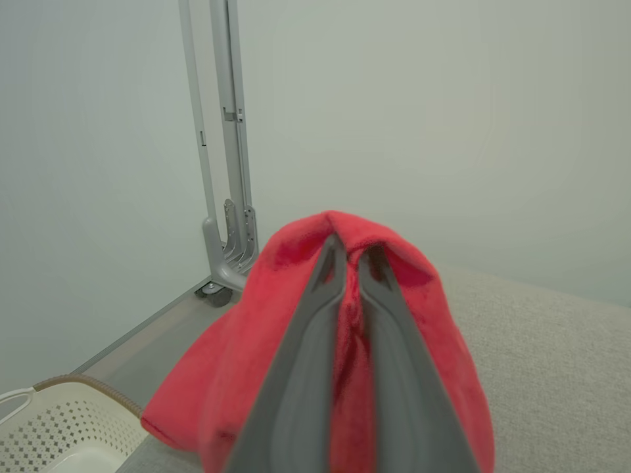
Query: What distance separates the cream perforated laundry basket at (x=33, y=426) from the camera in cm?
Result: roughly 51.9 cm
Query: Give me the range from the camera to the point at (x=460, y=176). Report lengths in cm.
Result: roughly 65.1 cm
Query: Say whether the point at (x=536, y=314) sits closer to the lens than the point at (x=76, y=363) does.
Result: yep
